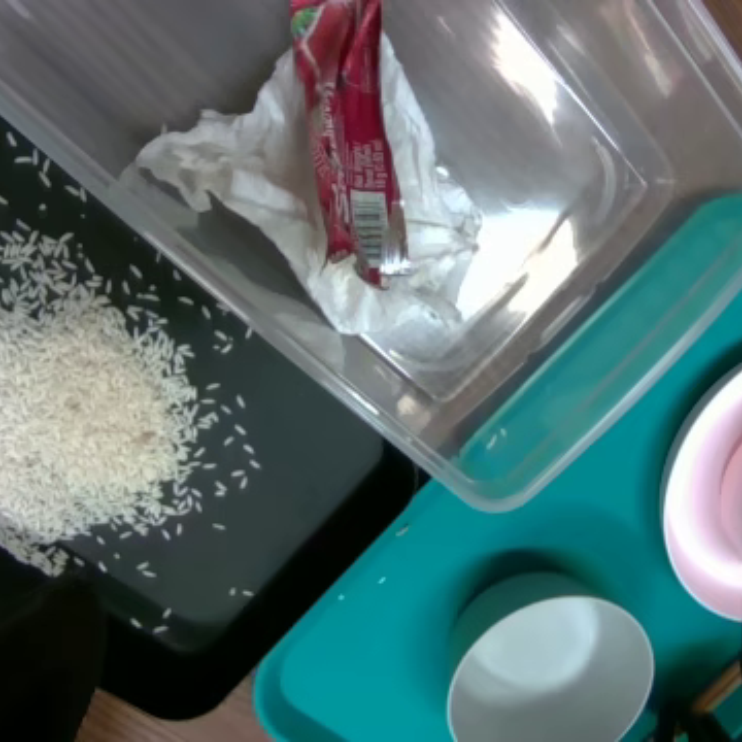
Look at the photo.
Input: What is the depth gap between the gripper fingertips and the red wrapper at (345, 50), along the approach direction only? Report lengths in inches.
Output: around 8.9 in
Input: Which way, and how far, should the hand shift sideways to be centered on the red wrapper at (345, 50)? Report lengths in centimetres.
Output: 3.3 cm left
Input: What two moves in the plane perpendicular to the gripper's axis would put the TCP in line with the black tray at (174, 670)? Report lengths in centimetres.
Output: 13.6 cm left / 23.0 cm down
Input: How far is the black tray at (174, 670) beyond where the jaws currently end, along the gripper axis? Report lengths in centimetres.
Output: around 18.0 cm
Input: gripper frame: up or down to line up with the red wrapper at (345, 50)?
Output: up
